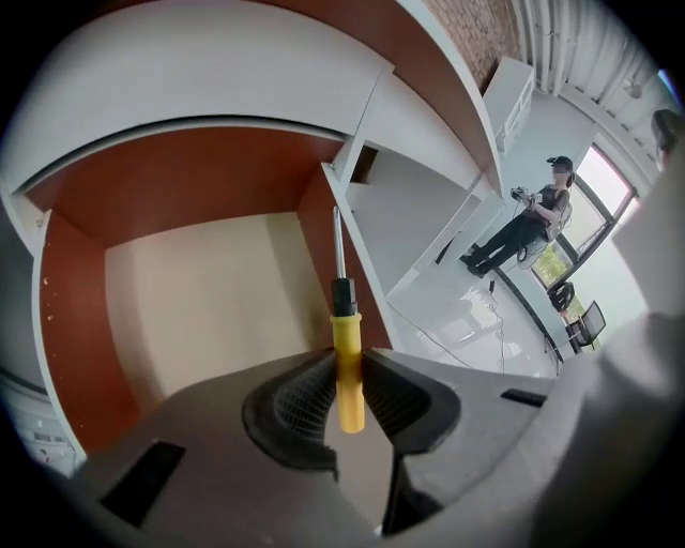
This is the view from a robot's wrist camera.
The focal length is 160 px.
**Question:** Find a screwdriver and give the pixel.
**Answer:** [346, 332]

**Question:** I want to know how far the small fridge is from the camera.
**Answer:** This image doesn't seem to have a small fridge in it.

**Question:** Could you estimate how far pixel [288, 243] is from the camera?
**Answer:** 0.202 m, roughly.

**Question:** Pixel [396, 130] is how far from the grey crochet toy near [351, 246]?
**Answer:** I'd need a view that shows the grey crochet toy, and this one doesn't.

**Question:** Guess how far pixel [228, 345] is from the lens.
**Answer:** I'd say 0.139 m.

